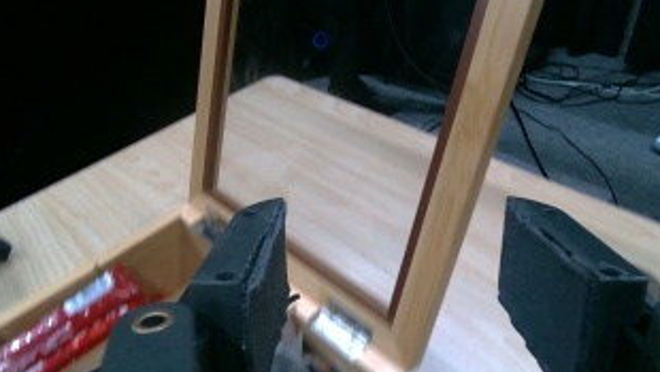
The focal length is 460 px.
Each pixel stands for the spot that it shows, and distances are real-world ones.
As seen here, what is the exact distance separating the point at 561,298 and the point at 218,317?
0.06 metres

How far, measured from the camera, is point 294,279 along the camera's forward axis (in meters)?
0.29

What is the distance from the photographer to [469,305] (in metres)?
0.35

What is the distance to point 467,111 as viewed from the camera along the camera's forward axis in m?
0.20

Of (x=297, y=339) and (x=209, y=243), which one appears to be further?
(x=209, y=243)

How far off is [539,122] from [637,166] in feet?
1.20

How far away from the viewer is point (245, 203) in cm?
34.4

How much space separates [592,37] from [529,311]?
2270 mm

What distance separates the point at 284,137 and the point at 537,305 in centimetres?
26.4

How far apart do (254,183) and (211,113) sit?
0.06 meters

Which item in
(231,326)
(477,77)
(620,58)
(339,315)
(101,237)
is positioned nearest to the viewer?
(231,326)

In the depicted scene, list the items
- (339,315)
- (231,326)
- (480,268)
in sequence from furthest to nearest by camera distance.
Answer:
1. (480,268)
2. (339,315)
3. (231,326)

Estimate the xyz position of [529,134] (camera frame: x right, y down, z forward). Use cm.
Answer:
(70.5, -18.1, 160.6)

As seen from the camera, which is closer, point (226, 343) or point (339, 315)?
point (226, 343)

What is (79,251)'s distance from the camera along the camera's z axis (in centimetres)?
46.2

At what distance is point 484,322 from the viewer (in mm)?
338

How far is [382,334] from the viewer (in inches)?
9.87

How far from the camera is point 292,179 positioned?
32.4cm

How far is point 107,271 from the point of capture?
1.104ft

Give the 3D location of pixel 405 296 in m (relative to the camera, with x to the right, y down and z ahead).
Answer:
(0.039, 0.058, 0.237)

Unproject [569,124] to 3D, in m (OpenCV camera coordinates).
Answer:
(0.859, -0.222, 1.617)

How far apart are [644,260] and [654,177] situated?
4.038ft

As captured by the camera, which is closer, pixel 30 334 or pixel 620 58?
pixel 30 334
